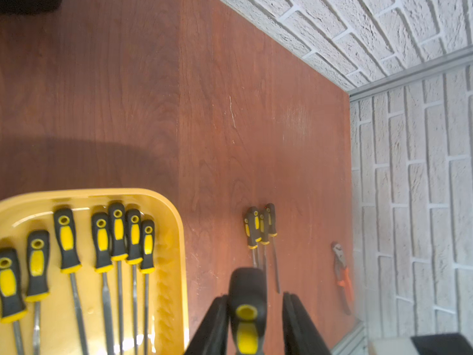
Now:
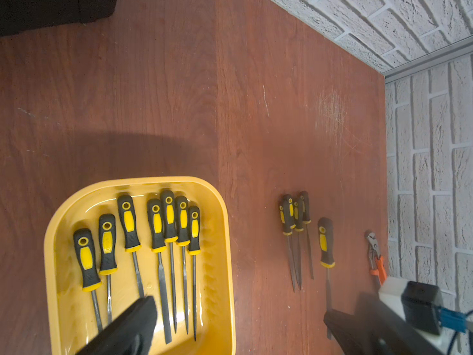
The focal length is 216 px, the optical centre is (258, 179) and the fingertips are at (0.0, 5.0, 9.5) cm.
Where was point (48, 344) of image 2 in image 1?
out of view
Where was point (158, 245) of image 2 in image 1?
[103, 264]
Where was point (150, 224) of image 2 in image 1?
[94, 240]
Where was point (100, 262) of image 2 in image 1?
[26, 286]
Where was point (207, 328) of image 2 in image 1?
out of view
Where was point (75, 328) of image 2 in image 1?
out of view
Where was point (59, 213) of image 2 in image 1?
out of view
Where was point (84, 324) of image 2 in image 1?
out of view
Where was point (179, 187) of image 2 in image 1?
[131, 199]
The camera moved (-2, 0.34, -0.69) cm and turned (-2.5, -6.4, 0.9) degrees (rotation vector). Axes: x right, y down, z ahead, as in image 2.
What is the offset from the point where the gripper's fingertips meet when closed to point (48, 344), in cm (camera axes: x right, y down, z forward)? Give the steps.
In image 1: out of view, so can't triangulate
Depth ≈ 21.8 cm
Right of the camera ≈ -21.4 cm
Down from the camera ≈ 15.7 cm
Offset = (right, down, depth) - fingertips = (-21.4, 15.7, 21.8) - (0.0, 5.0, 9.5) = (-21.4, 10.7, 12.3) cm
Between the fingers? no
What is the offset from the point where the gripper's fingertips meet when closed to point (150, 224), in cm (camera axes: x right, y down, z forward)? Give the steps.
In image 1: (94, 240)
Lens distortion: small
With the camera's turn undone = (94, 240) rotated by (2.5, 6.4, -0.9) degrees = (131, 228)
Shift in x = 131 - 150 = -19 px
Pixels from centre = 131 - 258 = -127 px
Depth = (focal length · move right - pixels from centre · move ahead) / shift = (216 · (-2) - (-127) · (-0.69)) / (-19) = (-432 - 87.63) / (-19) = -519.63 / (-19) = 27.3 cm
Right of the camera ≈ -13.7 cm
Down from the camera ≈ 5.3 cm
Offset = (right, down, depth) - fingertips = (-13.7, 5.3, 27.3) - (0.0, 5.0, 9.5) = (-13.7, 0.3, 17.8) cm
Between the fingers? no
